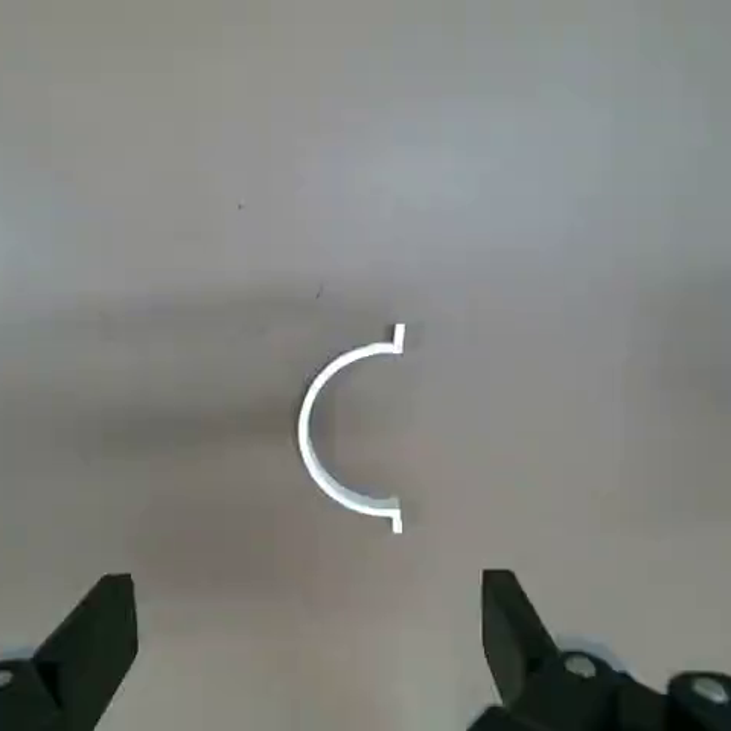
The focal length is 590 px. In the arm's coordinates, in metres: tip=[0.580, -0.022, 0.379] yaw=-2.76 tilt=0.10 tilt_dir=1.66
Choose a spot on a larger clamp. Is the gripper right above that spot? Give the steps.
Larger clamp: at (306, 431)
Spot straight below the gripper: (349, 341)
Gap right in the picture ≈ -0.039 m
Gap up in the picture ≈ -0.084 m
Picture right, in the arm's axes = (cos(yaw), sin(yaw)) = (cos(-2.76), sin(-2.76)) = (-0.928, -0.372)
Picture up, in the arm's axes = (-sin(yaw), cos(yaw)) = (0.372, -0.928)
Move = gap right × picture right + gap up × picture up = -0.039 × (-0.928, -0.372) + (-0.084) × (0.372, -0.928) = (0.005, 0.092) m
Target = tip + move = (0.580, -0.022) + (0.005, 0.092) = (0.585, 0.070) m
Length of the move = √(0.005² + 0.092²) = 0.092 m
Lined up (within 0.02 m)? 0.092 ≥ 0.02, so no
